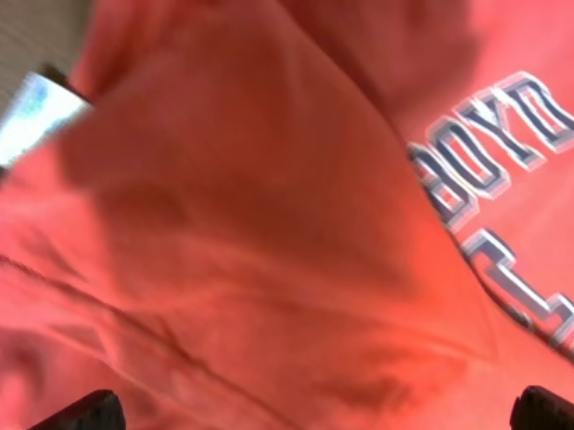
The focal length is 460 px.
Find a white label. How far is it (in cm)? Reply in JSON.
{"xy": [30, 117], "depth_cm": 14.8}
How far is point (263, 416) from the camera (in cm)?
21.3
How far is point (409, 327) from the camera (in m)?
0.228
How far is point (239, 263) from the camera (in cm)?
18.8
